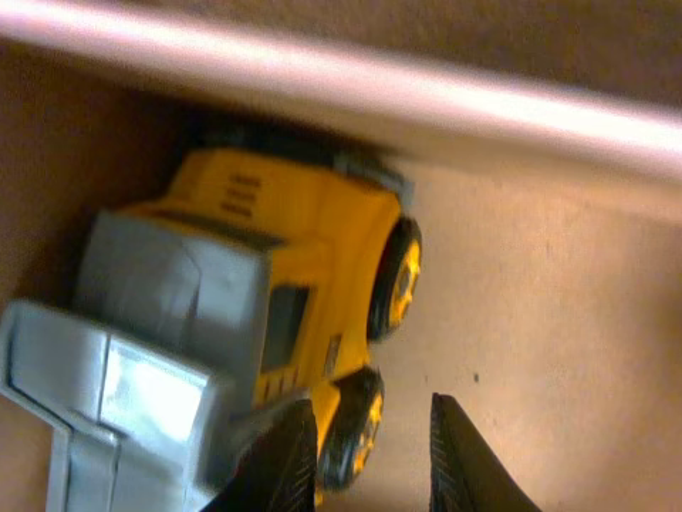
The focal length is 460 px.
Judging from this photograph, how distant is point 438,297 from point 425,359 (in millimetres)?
21

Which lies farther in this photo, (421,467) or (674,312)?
(421,467)

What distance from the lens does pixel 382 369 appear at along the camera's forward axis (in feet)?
0.49

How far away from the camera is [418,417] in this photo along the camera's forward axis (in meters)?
0.15

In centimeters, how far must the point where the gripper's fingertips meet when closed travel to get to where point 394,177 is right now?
7.2

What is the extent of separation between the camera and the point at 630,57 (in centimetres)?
12.6

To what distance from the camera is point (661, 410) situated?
0.14 metres

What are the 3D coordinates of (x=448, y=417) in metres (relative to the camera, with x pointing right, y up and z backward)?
(0.019, -0.028, -0.080)

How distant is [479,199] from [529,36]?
0.160 feet

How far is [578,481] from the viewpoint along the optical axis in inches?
5.64

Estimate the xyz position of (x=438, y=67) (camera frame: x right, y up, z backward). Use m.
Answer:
(0.029, 0.056, -0.136)

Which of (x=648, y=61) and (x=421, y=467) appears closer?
(x=648, y=61)

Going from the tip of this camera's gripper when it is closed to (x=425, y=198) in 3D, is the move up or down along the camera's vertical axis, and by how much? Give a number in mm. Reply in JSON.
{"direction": "up", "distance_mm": 52}

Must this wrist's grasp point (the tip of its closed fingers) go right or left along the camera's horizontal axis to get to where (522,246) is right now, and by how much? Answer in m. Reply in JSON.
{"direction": "right", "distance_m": 0.051}

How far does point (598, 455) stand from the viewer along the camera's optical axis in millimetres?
141

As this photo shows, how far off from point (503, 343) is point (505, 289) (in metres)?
0.02

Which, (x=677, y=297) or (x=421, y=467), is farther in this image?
(x=421, y=467)

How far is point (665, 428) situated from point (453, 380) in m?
0.07

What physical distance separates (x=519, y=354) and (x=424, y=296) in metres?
0.04

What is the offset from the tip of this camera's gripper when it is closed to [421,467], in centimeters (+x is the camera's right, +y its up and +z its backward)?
(2.3, -3.6, -5.8)

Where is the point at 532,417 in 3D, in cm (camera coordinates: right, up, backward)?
(6.1, -5.1, -14.3)

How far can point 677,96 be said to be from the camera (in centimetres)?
12.4

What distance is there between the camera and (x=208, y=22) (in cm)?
14.7

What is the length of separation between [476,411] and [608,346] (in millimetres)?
45

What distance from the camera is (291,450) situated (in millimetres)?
71
